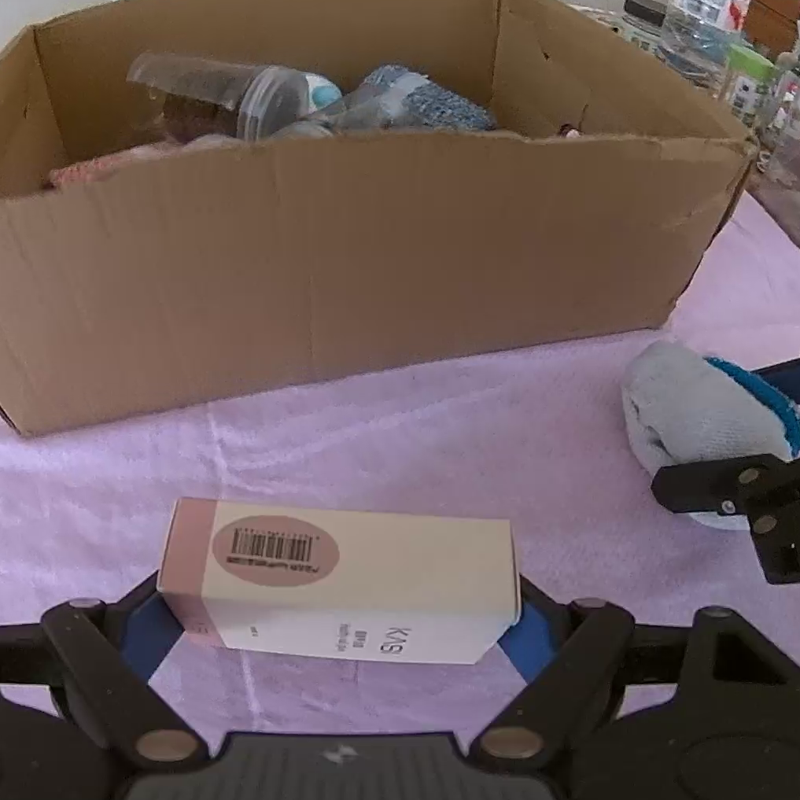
The cream carton seen at column 339, row 590: how long? Use a full sentence.
The longest side of the cream carton seen at column 339, row 590 is approximately 77 mm.
In terms of depth, which comes first from the camera: the part-filled cardboard box seen at column 315, row 283 or the cream carton seen at column 339, row 590? Use a full sentence.
Of the part-filled cardboard box seen at column 315, row 283 and the cream carton seen at column 339, row 590, the lower depth value goes to the cream carton.
